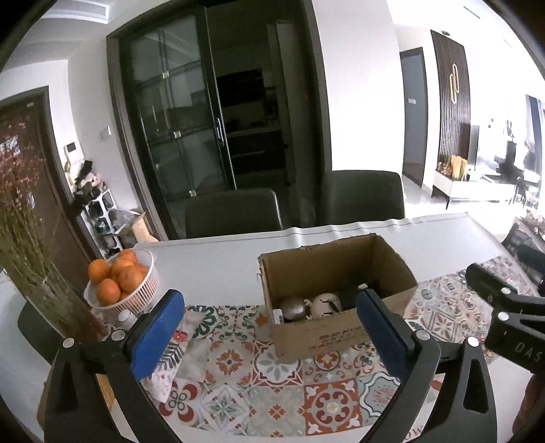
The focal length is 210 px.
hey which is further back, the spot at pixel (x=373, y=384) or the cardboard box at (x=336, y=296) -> cardboard box at (x=336, y=296)
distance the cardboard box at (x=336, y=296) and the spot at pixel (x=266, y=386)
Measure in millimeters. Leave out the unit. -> 222
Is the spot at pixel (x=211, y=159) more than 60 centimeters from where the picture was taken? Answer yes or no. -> Yes
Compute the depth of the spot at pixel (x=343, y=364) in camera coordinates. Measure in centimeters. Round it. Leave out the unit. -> 31
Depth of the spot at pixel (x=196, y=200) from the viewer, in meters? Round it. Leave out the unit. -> 0.75
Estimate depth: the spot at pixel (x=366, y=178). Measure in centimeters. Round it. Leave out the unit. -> 79
